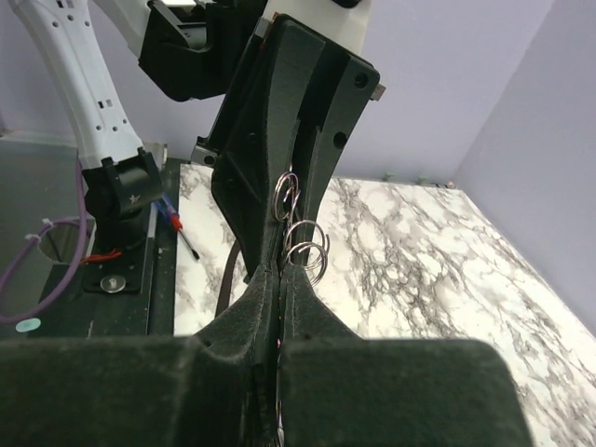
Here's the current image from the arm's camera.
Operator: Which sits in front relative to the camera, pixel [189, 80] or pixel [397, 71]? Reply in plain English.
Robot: Looks like pixel [189, 80].
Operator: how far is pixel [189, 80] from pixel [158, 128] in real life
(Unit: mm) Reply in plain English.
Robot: Somewhere around 494 millimeters.
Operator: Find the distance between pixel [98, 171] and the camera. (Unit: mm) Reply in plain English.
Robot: Pixel [98, 171] sits about 427 millimeters away.
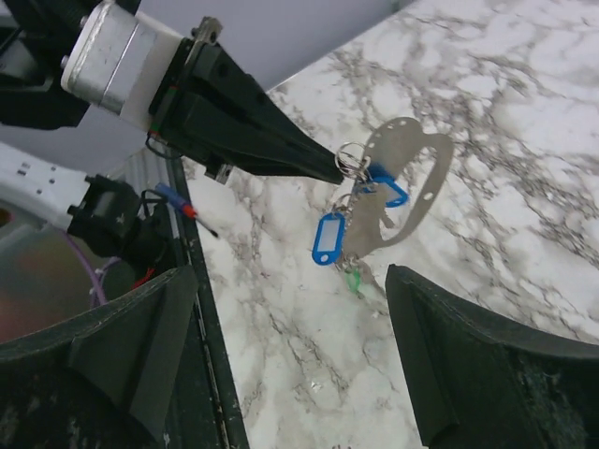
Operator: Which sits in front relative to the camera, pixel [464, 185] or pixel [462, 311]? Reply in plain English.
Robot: Looks like pixel [462, 311].
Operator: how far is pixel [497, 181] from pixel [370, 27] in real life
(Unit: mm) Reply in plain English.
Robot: Somewhere around 473 millimeters.
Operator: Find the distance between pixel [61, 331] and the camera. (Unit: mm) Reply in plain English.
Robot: Pixel [61, 331] sits about 84 millimeters away.
